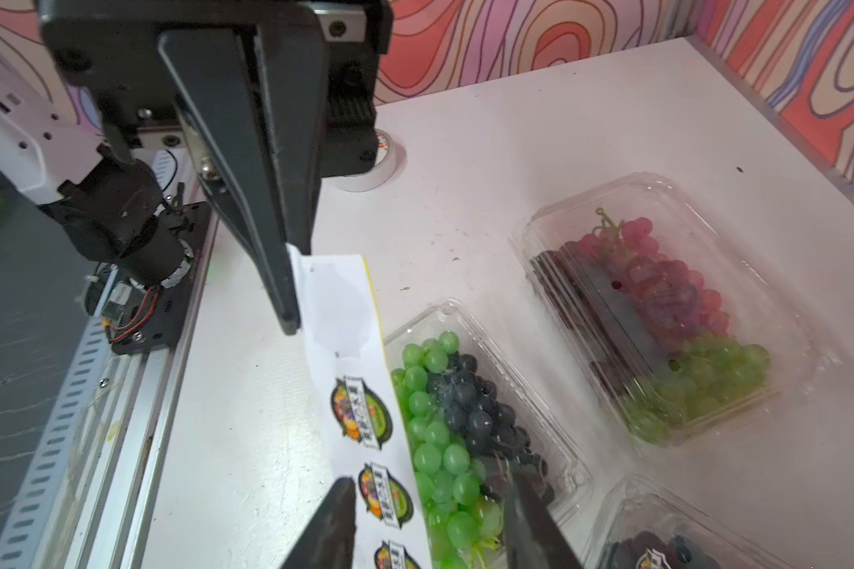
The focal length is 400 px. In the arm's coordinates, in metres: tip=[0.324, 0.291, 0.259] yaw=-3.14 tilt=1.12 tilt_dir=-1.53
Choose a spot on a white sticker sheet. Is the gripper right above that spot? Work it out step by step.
White sticker sheet: at (357, 394)
Going straight down, the gripper lands at: (458, 560)
Error right in the image ≈ -0.019 m
Error up in the image ≈ 0.021 m
Image right, in the arm's axes = (cos(yaw), sin(yaw)) = (cos(-3.14), sin(-3.14)) = (-1.000, -0.002)
Image up, in the arm's axes = (-sin(yaw), cos(yaw)) = (0.002, -1.000)
Move = error right × image right + error up × image up = -0.019 × (-1.000, -0.002) + 0.021 × (0.002, -1.000) = (0.019, -0.021) m
New position = tip + move = (0.324, 0.291) + (0.019, -0.021) = (0.343, 0.270) m
Distance to move = √(0.019² + (-0.021)²) = 0.028 m
Lined up (within 0.02 m)? 0.028 ≥ 0.02, so no
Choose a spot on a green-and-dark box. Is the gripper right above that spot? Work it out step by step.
Green-and-dark box: at (468, 436)
Going straight down, the gripper lands at: (458, 560)
Error right in the image ≈ 0.009 m
Error up in the image ≈ 0.071 m
Image right, in the arm's axes = (cos(yaw), sin(yaw)) = (cos(-3.14), sin(-3.14)) = (-1.000, -0.002)
Image up, in the arm's axes = (-sin(yaw), cos(yaw)) = (0.002, -1.000)
Move = error right × image right + error up × image up = 0.009 × (-1.000, -0.002) + 0.071 × (0.002, -1.000) = (-0.009, -0.071) m
New position = tip + move = (0.324, 0.291) + (-0.009, -0.071) = (0.315, 0.220) m
Distance to move = √((-0.009)² + (-0.071)²) = 0.072 m
Lined up (within 0.02 m)? 0.072 ≥ 0.02, so no
